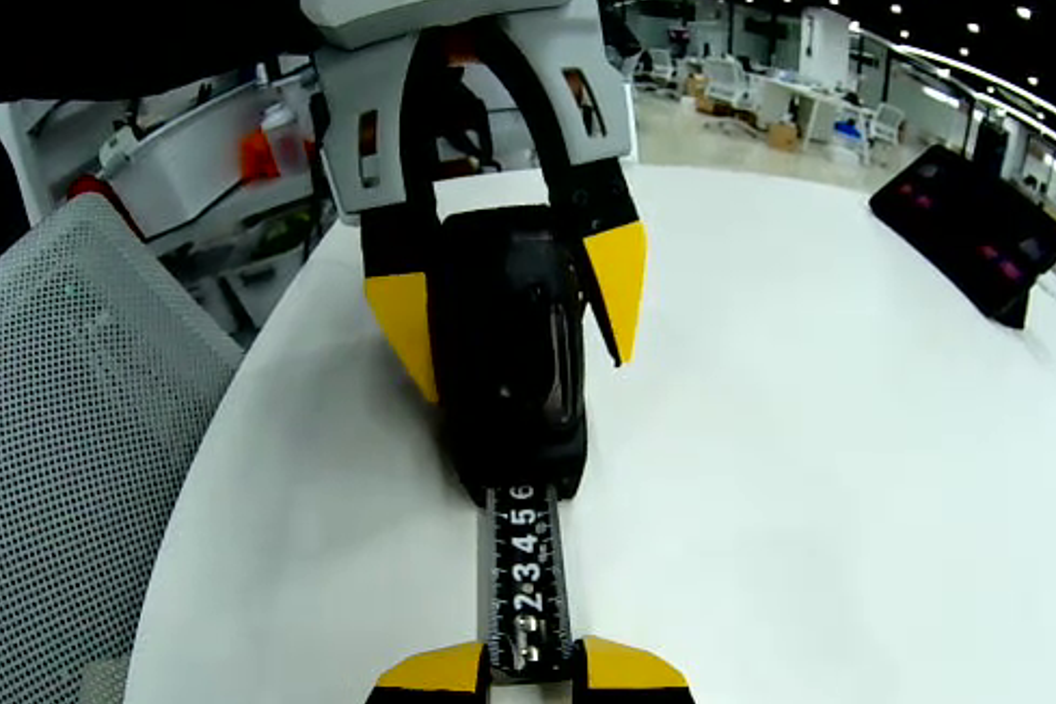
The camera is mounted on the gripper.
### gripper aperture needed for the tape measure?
About 0.9 inches.

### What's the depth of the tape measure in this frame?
About 4.6 inches.

